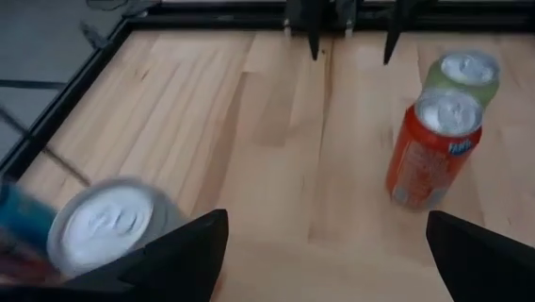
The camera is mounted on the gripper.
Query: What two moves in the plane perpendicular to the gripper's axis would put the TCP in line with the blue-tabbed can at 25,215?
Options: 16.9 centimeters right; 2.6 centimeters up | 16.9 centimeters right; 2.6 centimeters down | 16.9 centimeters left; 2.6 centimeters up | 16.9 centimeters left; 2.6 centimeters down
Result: 16.9 centimeters left; 2.6 centimeters down
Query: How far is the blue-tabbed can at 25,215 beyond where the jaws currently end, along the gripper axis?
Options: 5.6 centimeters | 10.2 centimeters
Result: 5.6 centimeters
